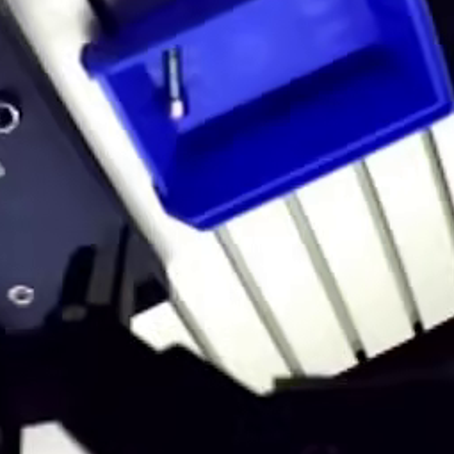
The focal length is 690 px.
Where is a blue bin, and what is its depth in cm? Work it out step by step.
Location: (314, 81)
Edges: (133, 140), (424, 4)
Size in pixels = √((424 − 133)² + (140 − 4)²) = 321 px
Actual size ≈ 17.0 cm
Depth = focal length × actual size / size in pixels = 690 × 17.0 / 321 = 36.5 cm
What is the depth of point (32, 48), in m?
0.379
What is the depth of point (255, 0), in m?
0.308
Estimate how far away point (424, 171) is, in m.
0.440
